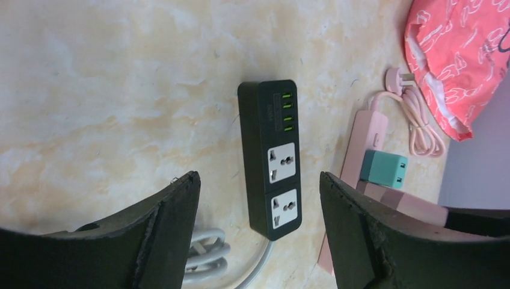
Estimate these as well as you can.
**If you rotated the image a full 360 degrees, which side of the green block at (385, 165) would the black power strip be on, left or right?**
left

**To pass between the black power strip and the green block at (385, 165) without going around either, which side of the black power strip should the fingers skim past, right or left?**
right

